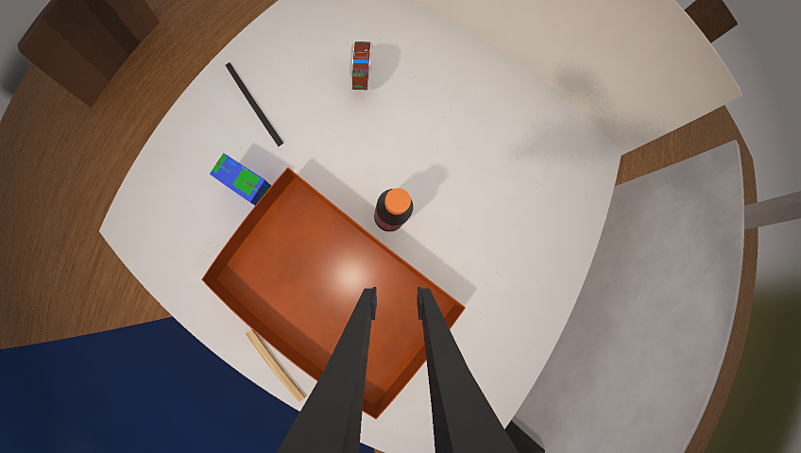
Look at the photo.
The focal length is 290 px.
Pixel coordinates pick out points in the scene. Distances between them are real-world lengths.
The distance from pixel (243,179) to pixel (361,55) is 25.8 cm.
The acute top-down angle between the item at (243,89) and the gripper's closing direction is 52°.
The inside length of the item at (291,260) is 32.0 cm.
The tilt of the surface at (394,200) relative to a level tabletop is 0°.
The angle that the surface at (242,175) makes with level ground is 0°.
